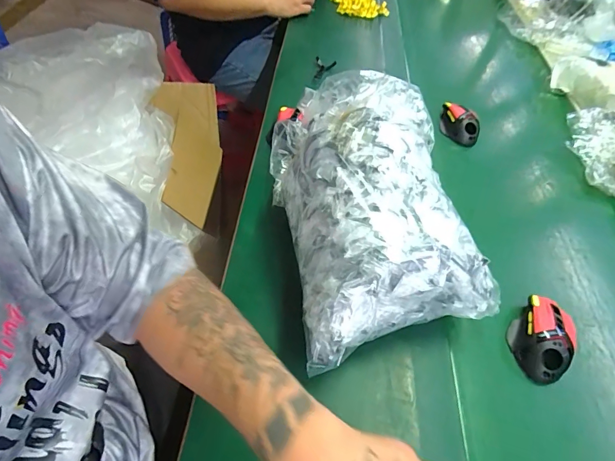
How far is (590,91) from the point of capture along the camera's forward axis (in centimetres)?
82.4

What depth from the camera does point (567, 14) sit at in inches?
41.41

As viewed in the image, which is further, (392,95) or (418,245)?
(392,95)

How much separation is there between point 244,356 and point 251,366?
0.011m

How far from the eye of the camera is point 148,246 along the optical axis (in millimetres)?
348

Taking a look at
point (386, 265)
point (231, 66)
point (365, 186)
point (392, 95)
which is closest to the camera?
point (386, 265)

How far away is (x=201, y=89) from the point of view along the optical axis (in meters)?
1.054

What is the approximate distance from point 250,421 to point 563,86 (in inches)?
39.01

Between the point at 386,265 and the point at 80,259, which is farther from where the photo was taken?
the point at 386,265

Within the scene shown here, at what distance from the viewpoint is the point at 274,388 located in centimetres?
29.6

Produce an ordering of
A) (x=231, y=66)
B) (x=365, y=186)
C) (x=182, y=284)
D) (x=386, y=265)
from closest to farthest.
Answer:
1. (x=182, y=284)
2. (x=386, y=265)
3. (x=365, y=186)
4. (x=231, y=66)

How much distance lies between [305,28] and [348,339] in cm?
83.7

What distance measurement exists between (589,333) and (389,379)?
0.975ft

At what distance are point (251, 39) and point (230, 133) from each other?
790mm

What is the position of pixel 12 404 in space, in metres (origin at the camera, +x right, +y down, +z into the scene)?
(-0.201, 0.118, 0.258)

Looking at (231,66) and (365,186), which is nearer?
(365,186)

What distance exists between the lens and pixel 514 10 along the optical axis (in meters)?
1.084

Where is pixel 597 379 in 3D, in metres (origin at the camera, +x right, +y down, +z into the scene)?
(0.365, 0.188, 0.475)

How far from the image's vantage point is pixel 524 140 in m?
1.141

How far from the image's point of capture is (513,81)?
3.870 feet

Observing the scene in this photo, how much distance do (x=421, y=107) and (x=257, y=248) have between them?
349 mm

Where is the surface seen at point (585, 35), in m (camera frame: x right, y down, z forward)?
(0.729, -0.512, 0.993)

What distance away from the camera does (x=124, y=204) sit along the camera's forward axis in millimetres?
364
